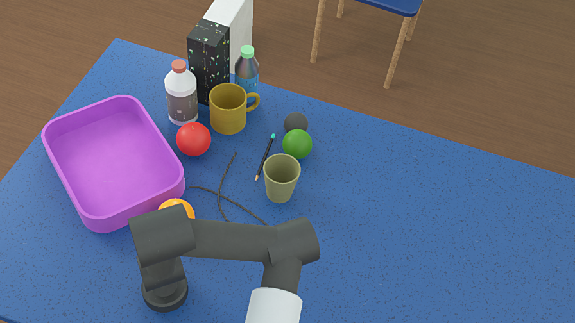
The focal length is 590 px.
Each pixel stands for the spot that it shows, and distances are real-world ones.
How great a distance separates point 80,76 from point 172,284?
1906 mm

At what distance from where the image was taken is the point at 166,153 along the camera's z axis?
1275 mm

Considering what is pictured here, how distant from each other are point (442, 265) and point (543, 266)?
0.21 m

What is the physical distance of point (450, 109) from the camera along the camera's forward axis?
2754mm

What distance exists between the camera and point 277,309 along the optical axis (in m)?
0.74

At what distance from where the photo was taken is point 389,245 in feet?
3.97

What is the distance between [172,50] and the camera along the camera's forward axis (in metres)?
2.84

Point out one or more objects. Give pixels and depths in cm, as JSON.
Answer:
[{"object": "bottle", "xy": [247, 72], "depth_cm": 131.3}, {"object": "pencil", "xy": [264, 156], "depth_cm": 131.1}, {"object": "mug", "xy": [230, 100], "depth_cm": 137.5}, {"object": "box", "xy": [208, 56], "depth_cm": 126.2}]

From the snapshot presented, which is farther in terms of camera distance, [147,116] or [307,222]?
[147,116]

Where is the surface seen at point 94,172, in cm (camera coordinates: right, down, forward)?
(-41.2, 2.4, 125.3)

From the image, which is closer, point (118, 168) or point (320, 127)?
point (118, 168)

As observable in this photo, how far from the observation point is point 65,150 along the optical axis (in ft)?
4.20

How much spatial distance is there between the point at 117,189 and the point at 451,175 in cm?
73.7

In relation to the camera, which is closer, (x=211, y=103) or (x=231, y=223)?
(x=231, y=223)

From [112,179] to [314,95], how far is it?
5.287ft

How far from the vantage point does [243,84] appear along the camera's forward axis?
1341 millimetres

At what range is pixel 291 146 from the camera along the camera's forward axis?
50.23 inches

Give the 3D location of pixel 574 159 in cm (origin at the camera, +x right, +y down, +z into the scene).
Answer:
(128.7, -1.0, 263.4)
